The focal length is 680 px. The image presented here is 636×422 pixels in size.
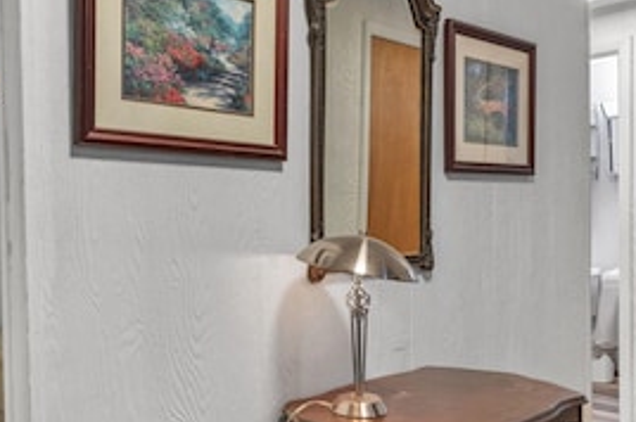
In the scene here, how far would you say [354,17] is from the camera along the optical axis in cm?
198

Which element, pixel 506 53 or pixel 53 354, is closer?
pixel 53 354

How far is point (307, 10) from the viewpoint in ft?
6.00

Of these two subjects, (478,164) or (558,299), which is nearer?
(478,164)

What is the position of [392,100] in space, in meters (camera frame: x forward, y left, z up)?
(2.12, -0.21, 0.34)

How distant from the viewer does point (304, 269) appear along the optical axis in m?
1.83

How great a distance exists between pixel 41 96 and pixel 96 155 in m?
0.16

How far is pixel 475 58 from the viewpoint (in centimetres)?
245

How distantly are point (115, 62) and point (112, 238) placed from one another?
0.37 m

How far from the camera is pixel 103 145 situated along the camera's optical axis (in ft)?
4.52

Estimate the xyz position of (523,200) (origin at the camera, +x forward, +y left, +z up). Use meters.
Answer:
(2.71, -0.76, 0.04)

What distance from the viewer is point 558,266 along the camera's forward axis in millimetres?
2912

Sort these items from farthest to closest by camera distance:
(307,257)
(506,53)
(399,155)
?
(506,53) → (399,155) → (307,257)

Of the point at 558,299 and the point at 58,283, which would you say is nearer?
the point at 58,283

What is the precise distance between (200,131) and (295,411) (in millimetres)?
739

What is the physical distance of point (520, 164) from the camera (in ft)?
8.74

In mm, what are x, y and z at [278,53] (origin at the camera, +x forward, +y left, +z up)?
(1729, 109, 401)

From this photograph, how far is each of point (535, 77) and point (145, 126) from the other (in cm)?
181

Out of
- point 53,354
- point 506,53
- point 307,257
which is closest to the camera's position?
point 53,354

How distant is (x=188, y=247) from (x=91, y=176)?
296mm

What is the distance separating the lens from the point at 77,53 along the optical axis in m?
1.33

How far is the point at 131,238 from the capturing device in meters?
1.43

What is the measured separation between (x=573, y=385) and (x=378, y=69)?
1700mm
